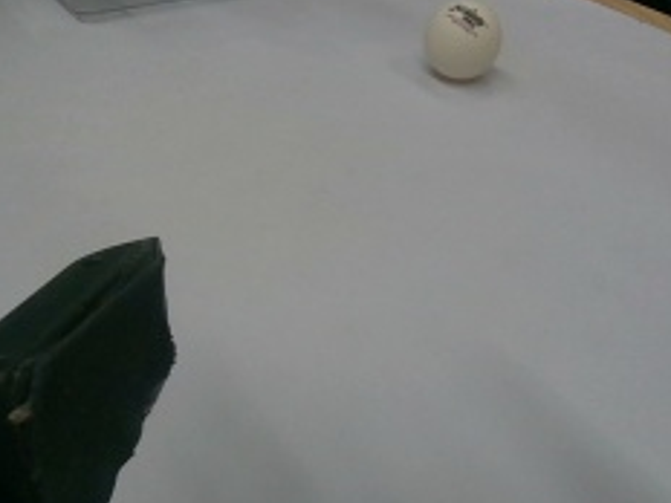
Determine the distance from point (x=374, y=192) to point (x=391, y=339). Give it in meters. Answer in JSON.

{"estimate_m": 0.076}

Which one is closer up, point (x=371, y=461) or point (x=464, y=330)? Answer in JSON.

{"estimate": "point (x=371, y=461)"}

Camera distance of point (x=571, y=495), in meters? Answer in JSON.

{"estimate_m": 0.155}

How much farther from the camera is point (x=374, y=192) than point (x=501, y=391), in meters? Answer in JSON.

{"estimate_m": 0.069}

